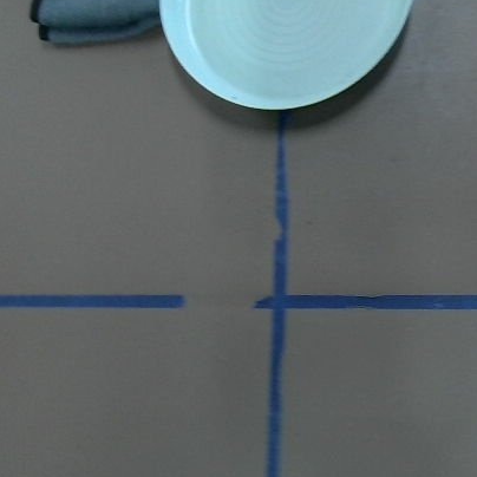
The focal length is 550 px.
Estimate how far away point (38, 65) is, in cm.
43.9
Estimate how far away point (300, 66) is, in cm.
39.9
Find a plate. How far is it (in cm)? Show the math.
Location: (266, 48)
Edges: (171, 49), (389, 49)
Size in pixels = 389 − 171 = 218 px
Real size ≈ 16.1 cm
Distance from the camera = focal length × real size ÷ size in pixels = 550 × 16.1 ÷ 218 = 40.6 cm
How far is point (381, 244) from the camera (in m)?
0.387
